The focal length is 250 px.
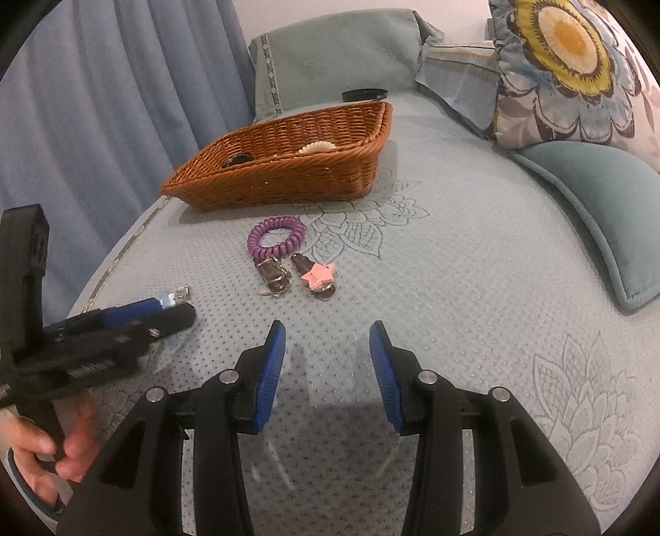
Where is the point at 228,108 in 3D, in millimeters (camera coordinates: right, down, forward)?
(-443, -701, 893)

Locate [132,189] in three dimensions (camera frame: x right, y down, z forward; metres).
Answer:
(-0.526, -0.209, 0.504)

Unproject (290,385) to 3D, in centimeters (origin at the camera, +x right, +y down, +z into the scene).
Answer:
(-2.1, 6.6, 13.0)

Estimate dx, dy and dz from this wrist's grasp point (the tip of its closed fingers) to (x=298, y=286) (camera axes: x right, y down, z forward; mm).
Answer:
(-23, -23, 53)

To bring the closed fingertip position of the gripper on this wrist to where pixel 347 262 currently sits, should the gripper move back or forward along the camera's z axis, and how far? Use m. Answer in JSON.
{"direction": "forward", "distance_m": 0.057}

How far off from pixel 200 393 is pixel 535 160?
41.1 centimetres

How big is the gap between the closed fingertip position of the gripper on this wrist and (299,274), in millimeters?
71

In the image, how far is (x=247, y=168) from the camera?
0.687 feet

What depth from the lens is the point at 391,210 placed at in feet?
0.726

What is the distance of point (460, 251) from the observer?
0.566 feet

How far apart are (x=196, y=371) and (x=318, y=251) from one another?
130 mm

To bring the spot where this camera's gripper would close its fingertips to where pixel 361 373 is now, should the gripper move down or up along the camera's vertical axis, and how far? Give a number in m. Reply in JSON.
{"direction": "down", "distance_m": 0.020}

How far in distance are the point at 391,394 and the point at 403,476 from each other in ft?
0.185

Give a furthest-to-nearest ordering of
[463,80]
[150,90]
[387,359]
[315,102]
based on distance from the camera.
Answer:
[315,102] > [150,90] > [463,80] > [387,359]

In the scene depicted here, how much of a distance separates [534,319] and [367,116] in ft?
1.031

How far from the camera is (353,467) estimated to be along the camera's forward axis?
0.307ft

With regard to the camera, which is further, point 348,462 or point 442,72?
point 442,72

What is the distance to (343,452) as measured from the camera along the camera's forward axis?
10.0 cm

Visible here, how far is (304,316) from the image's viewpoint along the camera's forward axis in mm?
161

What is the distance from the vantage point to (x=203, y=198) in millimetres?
278

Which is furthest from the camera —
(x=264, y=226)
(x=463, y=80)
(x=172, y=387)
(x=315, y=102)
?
(x=315, y=102)

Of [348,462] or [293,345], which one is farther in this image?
[293,345]

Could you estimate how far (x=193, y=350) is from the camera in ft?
0.525

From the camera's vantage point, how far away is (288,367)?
0.456ft

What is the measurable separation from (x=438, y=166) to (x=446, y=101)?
0.432 meters

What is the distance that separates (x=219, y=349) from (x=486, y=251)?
0.208m

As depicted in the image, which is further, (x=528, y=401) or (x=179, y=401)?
(x=528, y=401)
